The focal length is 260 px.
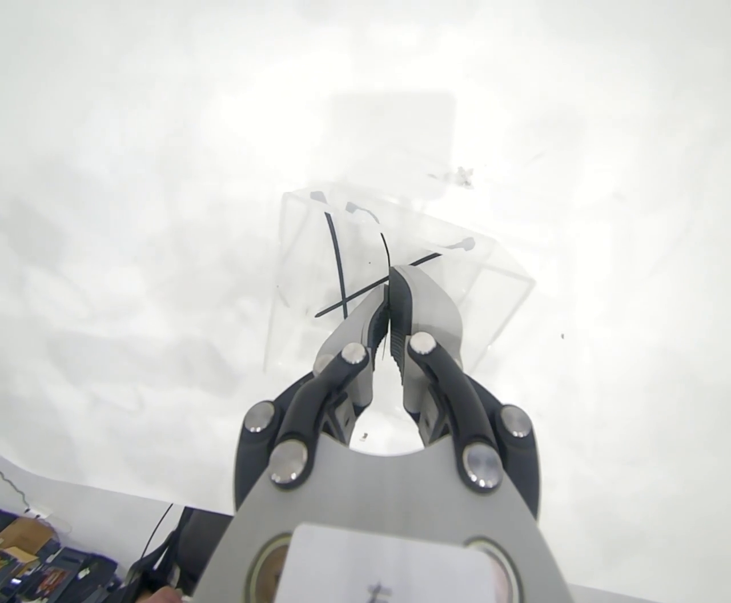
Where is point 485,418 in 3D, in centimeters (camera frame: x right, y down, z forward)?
(2.5, 3.5, 6.5)

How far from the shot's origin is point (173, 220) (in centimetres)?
14.3

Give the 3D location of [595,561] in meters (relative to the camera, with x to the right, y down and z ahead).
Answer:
(0.207, 0.278, 0.250)

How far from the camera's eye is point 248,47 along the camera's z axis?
4.10 inches

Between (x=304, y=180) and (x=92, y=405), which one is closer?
(x=304, y=180)

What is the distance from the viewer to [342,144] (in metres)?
0.115

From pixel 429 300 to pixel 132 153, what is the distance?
166mm

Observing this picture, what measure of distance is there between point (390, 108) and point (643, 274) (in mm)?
143

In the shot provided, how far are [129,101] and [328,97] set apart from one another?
97 millimetres

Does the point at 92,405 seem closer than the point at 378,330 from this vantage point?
No

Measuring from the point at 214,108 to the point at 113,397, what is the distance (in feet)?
0.880

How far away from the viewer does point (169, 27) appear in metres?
0.104

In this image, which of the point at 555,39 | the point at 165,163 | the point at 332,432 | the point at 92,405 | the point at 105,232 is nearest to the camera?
the point at 332,432

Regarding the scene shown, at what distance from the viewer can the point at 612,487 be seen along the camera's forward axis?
19.8cm

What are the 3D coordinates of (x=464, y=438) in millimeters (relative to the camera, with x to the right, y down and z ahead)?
(18, 37, 61)

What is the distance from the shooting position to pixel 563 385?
0.160m

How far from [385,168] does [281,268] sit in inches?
3.21

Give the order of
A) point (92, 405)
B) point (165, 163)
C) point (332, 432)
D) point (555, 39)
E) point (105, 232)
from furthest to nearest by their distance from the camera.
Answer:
point (92, 405) → point (105, 232) → point (165, 163) → point (555, 39) → point (332, 432)

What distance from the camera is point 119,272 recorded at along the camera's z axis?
164 millimetres

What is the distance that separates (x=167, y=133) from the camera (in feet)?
0.403

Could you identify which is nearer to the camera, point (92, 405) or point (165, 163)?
point (165, 163)

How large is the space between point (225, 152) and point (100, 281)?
0.445 feet

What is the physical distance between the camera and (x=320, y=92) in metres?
0.108
